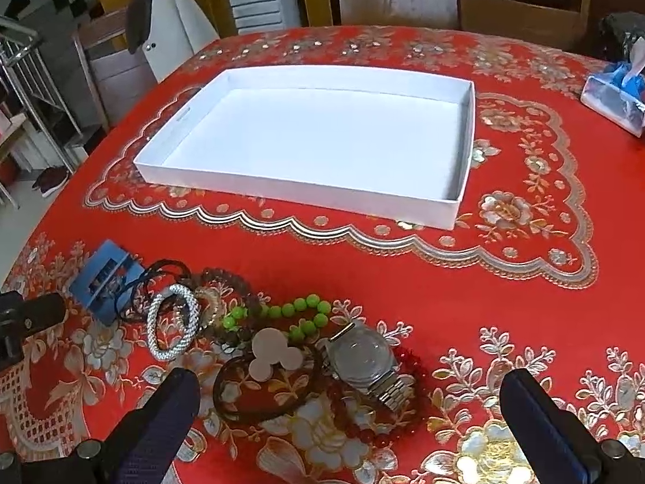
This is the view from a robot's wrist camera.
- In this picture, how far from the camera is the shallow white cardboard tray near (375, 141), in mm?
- I'd estimate 344 mm.
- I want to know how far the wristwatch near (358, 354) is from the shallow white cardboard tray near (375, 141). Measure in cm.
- roughly 23.0 cm
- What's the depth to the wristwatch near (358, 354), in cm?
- It's about 20.2 cm away.
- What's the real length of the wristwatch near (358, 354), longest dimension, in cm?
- 6.0 cm end to end.
